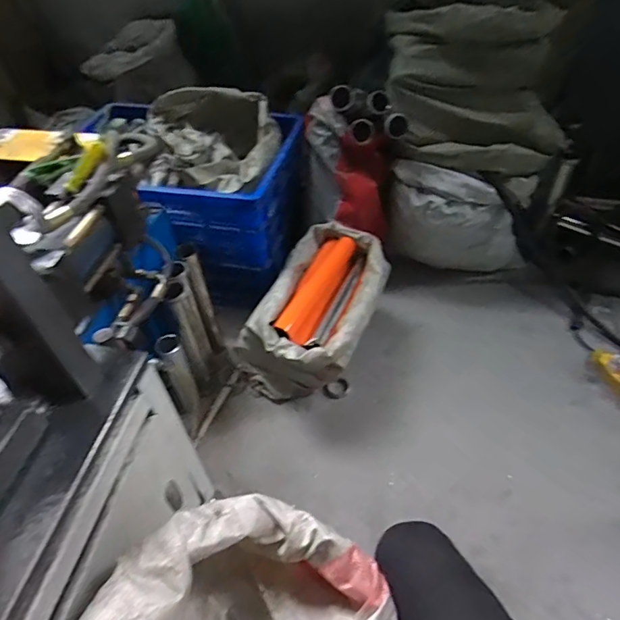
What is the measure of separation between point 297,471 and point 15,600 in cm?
68.0

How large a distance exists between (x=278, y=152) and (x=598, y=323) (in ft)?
3.606

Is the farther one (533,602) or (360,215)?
(360,215)

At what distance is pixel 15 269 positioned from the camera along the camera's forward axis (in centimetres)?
43.6

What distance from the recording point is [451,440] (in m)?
1.158

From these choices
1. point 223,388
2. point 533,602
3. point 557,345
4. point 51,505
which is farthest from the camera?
point 557,345

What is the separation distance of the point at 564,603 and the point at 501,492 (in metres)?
0.233

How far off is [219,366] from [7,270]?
84.9 cm

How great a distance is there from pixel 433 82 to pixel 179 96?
0.704 m

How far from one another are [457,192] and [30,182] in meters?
1.045

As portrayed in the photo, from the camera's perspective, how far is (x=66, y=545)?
494 mm

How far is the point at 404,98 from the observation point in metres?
1.348

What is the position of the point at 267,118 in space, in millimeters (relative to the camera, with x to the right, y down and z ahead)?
(-124, -552, 1313)

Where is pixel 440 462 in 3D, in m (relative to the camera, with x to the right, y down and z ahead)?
(0.317, 0.371, 1.105)

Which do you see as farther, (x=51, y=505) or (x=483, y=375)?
(x=483, y=375)

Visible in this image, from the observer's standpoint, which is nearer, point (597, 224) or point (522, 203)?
point (522, 203)

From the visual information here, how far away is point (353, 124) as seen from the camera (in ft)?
3.979

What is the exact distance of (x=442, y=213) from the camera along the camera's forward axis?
1326 millimetres

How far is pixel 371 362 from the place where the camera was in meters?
1.290

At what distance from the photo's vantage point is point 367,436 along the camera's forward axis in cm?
113.5

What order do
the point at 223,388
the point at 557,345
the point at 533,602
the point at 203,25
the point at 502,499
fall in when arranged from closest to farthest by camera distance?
the point at 533,602, the point at 502,499, the point at 223,388, the point at 557,345, the point at 203,25

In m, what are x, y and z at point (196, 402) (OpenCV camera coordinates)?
(-0.286, 0.233, 1.153)

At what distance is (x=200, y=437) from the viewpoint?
1106mm
